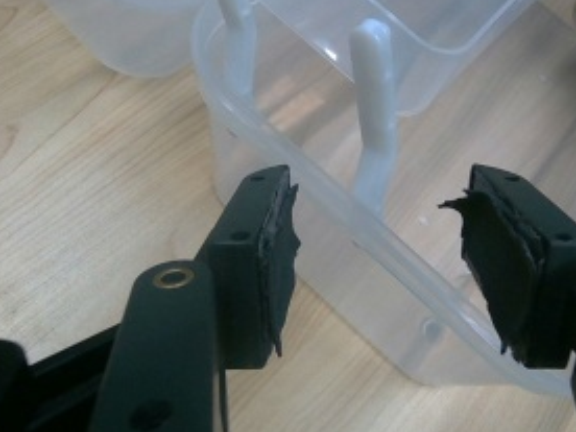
A string stretched from the point at [111, 103] to the point at [236, 253] would measure 20.8 cm.
The camera is separated from the point at [466, 376] by 18.5 cm.
How much farther the point at [491, 7] is than the point at [38, 339] from the camera: 12.1 cm.
